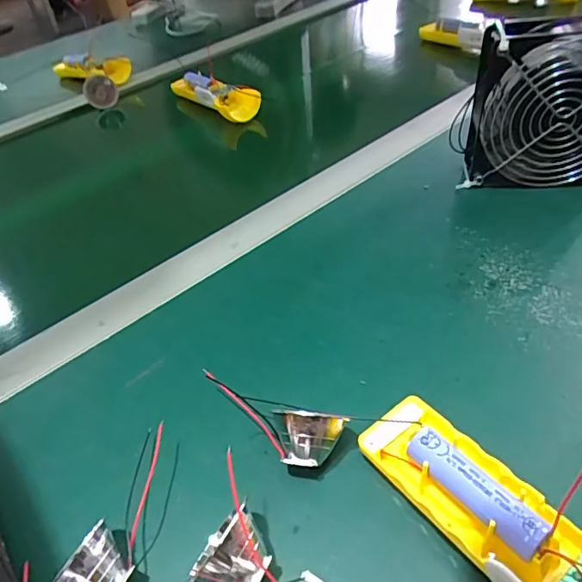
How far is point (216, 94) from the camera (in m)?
0.606
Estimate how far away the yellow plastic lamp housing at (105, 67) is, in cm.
74.1
